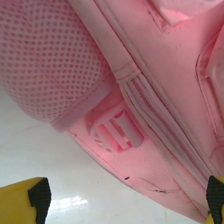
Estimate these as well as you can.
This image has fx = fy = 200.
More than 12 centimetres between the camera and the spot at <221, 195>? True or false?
false
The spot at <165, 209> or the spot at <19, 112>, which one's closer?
the spot at <19, 112>
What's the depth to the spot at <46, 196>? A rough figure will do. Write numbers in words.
nine centimetres
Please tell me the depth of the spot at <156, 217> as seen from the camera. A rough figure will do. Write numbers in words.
twenty-nine centimetres
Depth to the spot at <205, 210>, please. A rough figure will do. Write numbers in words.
sixteen centimetres
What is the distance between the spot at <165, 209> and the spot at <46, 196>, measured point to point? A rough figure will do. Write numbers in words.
twenty-six centimetres
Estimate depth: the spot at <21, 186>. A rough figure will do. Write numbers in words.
eight centimetres
